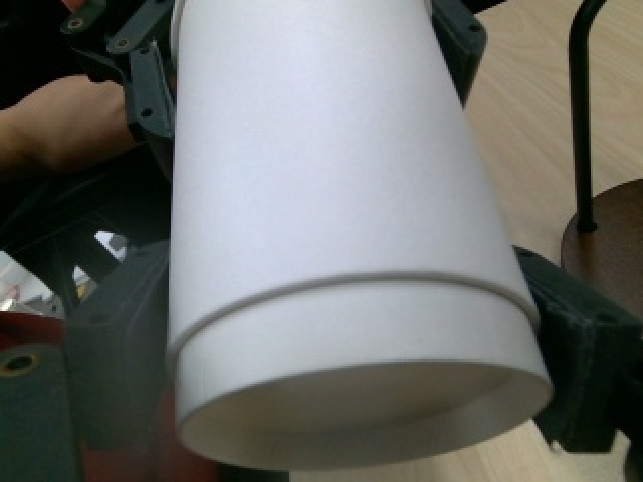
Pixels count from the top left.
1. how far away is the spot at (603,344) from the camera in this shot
About 66 millimeters.
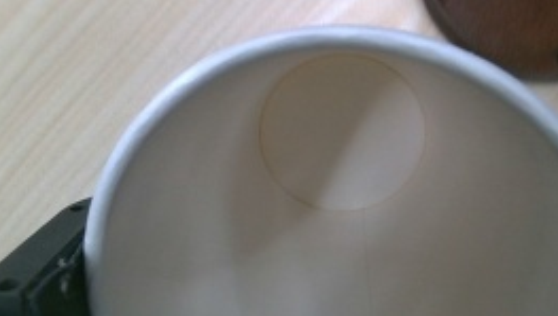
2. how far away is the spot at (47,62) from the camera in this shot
About 209 millimeters.
